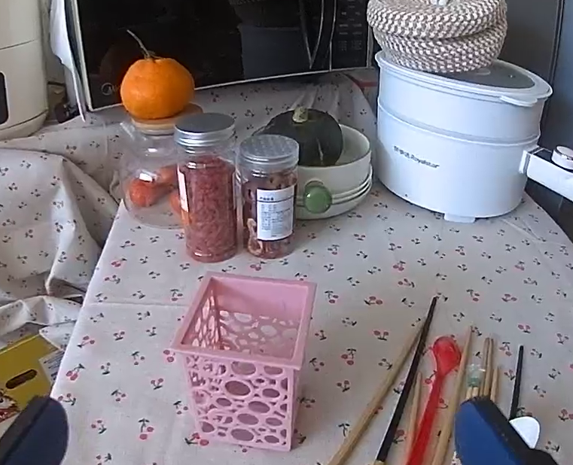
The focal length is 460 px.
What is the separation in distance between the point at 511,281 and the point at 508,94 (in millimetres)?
205

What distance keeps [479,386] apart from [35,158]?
58.0cm

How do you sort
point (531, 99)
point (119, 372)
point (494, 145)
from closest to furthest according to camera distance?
point (119, 372) < point (531, 99) < point (494, 145)

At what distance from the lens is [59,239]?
1.978ft

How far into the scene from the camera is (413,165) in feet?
1.792

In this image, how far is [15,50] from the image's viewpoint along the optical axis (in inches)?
20.40

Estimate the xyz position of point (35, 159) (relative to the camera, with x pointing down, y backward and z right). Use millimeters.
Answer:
(-103, -548, -332)

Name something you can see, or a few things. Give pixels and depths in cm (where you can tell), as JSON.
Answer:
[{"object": "dark green squash", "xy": [306, 136]}, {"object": "tangerine", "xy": [156, 87], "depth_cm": 46.7}, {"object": "woven basket", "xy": [438, 20], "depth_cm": 42.9}, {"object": "white electric pot", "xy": [460, 144], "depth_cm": 49.8}, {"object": "pink perforated utensil holder", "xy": [242, 365], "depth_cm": 26.1}, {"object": "microwave", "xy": [203, 8], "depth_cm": 56.5}]

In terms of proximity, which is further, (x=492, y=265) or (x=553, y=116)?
(x=553, y=116)

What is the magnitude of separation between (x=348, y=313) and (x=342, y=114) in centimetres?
47.7

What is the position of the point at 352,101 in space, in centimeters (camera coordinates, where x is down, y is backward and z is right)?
(-23.7, -80.5, 11.8)

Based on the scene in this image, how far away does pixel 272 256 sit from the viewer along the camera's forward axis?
19.37 inches

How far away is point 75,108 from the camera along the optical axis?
0.634 m

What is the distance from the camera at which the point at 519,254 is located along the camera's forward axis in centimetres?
50.9

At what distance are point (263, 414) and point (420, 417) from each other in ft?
0.422

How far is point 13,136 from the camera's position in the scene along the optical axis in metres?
0.562

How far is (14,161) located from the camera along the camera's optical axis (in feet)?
1.769

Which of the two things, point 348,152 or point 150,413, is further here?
point 348,152
